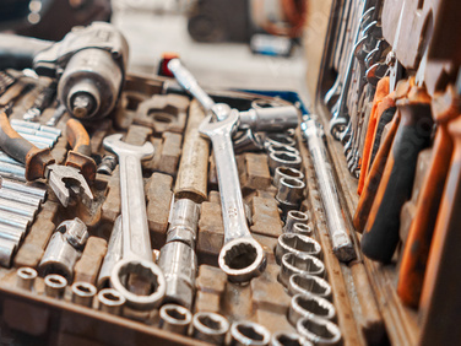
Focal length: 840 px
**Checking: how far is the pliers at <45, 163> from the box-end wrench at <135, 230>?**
84 millimetres

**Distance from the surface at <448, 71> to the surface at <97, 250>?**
217 millimetres

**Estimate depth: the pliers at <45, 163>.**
543 millimetres

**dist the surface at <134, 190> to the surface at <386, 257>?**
168 millimetres

